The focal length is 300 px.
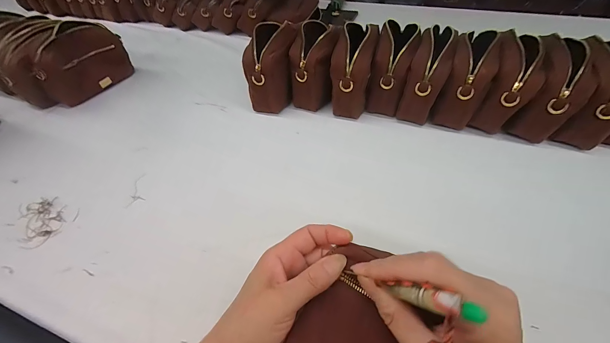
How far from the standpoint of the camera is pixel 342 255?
0.779 feet

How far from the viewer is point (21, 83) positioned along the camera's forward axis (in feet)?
1.926

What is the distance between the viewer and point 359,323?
8.56 inches

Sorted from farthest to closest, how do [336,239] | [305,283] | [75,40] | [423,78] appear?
[75,40] → [423,78] → [336,239] → [305,283]

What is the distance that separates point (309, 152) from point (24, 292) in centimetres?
43.6

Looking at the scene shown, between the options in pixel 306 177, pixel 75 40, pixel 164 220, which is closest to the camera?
pixel 164 220

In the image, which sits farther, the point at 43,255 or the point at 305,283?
the point at 43,255

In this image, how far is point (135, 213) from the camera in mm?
421

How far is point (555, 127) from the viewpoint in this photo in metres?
0.468

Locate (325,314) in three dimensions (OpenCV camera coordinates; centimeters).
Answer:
(1.5, 10.8, 22.4)

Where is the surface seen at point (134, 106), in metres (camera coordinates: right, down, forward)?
(-0.402, -0.154, 0.694)

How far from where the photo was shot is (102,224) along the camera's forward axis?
15.77 inches

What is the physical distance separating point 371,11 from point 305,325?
3.733ft

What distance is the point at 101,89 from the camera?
0.678 meters

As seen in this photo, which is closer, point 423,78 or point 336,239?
point 336,239

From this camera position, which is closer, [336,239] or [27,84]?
[336,239]

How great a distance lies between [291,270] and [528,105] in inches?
18.37

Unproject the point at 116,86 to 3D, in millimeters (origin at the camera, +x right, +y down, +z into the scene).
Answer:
(-445, -201, 698)

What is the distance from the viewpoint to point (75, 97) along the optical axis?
0.645 metres

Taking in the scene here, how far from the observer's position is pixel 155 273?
1.341 ft

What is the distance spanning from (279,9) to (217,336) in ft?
2.978

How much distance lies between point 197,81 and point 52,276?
518 millimetres

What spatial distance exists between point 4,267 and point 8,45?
49.0cm
